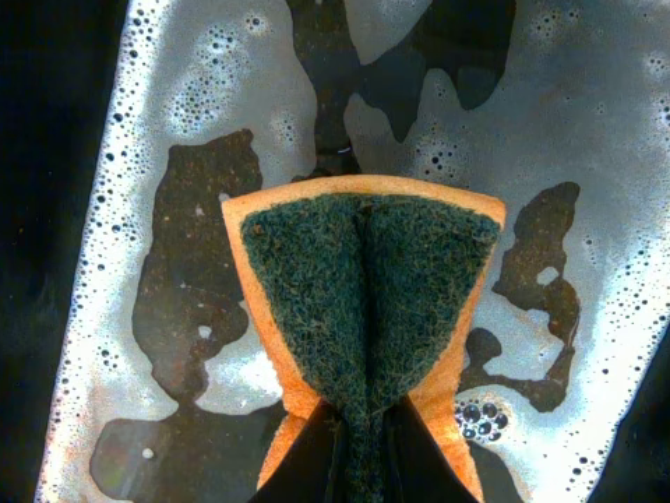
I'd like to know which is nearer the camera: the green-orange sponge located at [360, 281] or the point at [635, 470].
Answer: The green-orange sponge located at [360, 281] is in front.
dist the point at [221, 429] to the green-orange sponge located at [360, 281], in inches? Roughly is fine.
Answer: Roughly 4 in in a straight line.
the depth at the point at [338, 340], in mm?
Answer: Its depth is about 83 mm.
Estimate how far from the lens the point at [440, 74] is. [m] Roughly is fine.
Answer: About 0.12 m.
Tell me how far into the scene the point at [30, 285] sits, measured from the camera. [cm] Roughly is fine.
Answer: 13 cm.
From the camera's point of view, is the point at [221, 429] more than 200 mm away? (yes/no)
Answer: no
